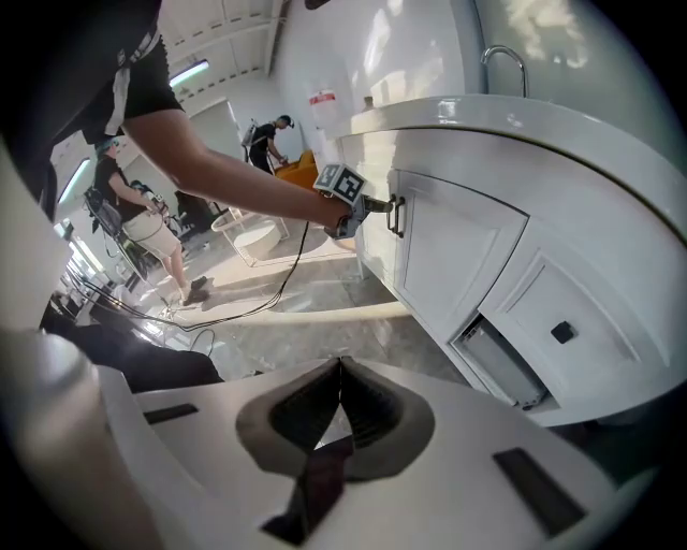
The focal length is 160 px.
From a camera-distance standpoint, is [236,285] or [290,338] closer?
[290,338]

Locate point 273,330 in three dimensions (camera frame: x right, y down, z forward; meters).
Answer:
(-0.407, 0.319, 0.880)

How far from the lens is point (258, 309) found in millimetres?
1010

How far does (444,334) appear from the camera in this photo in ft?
1.458

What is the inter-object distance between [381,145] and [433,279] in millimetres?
378

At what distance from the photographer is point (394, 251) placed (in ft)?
1.781

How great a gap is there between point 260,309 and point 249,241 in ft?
2.268

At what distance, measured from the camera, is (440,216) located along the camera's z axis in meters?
0.301

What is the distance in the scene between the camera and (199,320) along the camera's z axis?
1.032 meters

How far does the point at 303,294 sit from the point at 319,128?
4.512ft

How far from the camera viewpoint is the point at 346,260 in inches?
46.65

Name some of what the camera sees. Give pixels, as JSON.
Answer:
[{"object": "black knob", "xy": [561, 333]}]

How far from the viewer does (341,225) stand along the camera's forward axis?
0.369 metres

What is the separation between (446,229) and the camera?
0.995 feet

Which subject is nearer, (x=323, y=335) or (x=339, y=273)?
(x=323, y=335)

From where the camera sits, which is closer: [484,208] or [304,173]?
[484,208]

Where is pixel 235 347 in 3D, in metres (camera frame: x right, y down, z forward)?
(-0.650, 0.435, 0.833)

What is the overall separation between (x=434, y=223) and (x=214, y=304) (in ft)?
5.075
